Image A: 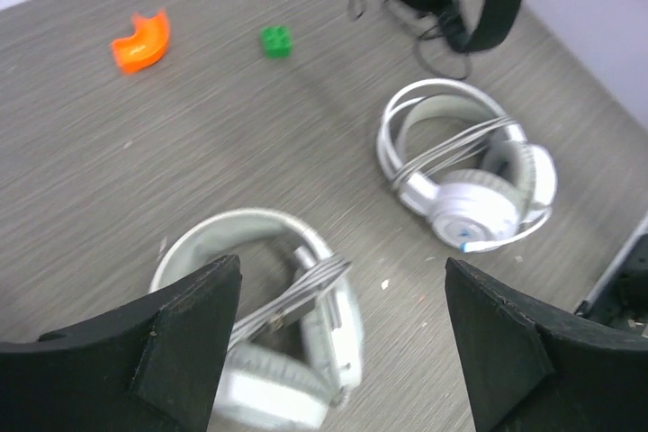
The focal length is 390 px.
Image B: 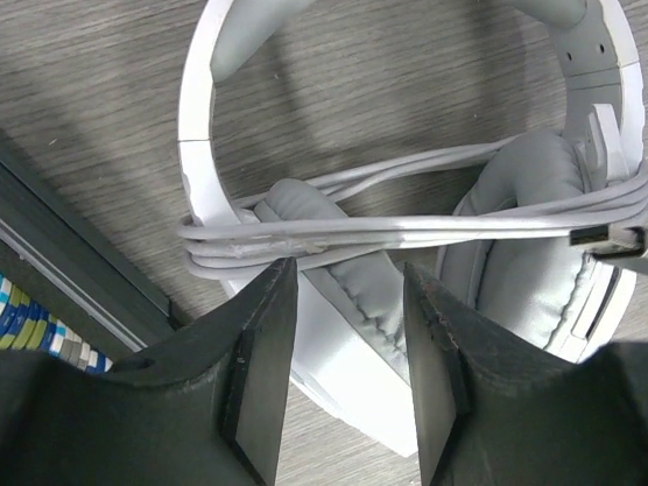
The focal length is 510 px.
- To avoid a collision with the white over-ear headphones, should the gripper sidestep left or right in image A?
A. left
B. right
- A.
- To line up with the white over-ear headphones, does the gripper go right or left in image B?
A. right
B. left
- A.
